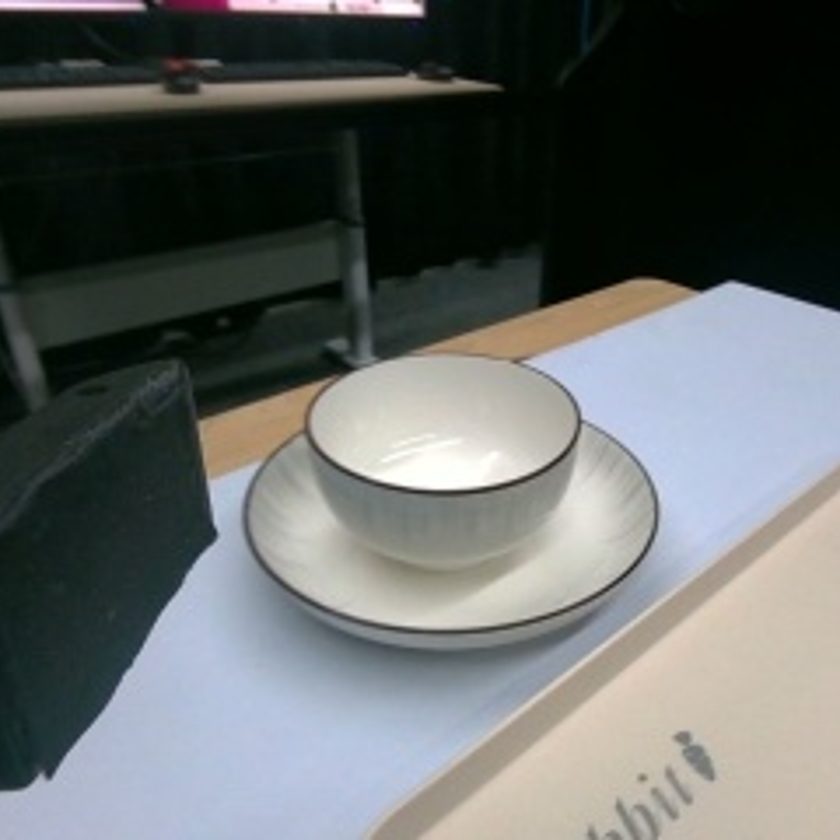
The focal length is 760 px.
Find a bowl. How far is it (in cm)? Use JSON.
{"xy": [442, 432], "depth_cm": 37.3}
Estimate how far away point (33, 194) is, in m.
1.669
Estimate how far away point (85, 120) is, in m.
0.977
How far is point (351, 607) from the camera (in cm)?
30.7
